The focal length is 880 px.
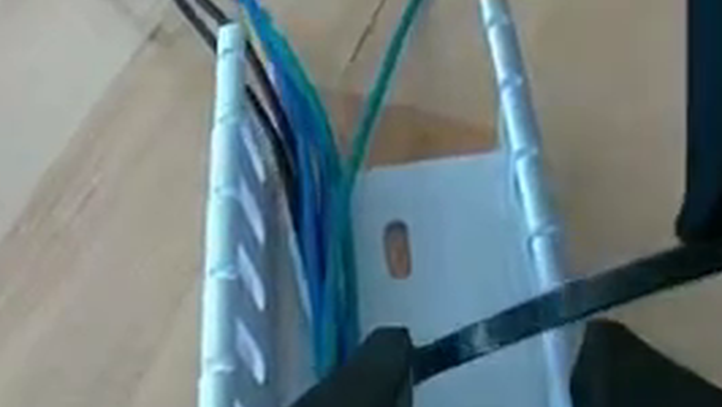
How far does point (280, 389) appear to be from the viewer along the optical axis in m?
0.171

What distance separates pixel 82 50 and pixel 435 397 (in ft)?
0.435

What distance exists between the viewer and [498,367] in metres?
0.168

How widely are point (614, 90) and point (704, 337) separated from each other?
0.065 m

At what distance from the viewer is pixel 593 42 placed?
212 millimetres

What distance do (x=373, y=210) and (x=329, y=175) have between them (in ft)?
0.044

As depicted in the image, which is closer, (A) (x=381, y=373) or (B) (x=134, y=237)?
(A) (x=381, y=373)

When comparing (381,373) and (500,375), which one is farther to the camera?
(500,375)

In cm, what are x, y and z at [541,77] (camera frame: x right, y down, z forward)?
(4.3, -3.0, 20.8)

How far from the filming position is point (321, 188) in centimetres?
19.6

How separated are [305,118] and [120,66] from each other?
0.054 meters

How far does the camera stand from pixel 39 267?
0.643ft

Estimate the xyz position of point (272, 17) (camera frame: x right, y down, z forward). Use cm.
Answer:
(-2.2, -4.8, 23.1)

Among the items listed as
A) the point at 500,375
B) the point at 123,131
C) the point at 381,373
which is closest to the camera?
the point at 381,373

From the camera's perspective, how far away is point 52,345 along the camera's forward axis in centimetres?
18.4

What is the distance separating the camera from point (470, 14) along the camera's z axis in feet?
0.731

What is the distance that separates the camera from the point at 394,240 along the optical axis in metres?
0.188

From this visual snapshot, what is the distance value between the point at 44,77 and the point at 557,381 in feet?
0.491

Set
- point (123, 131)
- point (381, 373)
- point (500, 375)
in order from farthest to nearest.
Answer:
point (123, 131) → point (500, 375) → point (381, 373)

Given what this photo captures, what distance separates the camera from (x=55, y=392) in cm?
17.8

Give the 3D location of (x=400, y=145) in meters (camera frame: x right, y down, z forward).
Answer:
(0.009, -0.013, 0.202)

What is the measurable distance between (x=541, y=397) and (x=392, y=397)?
8.8 centimetres

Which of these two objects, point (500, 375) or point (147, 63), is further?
point (147, 63)
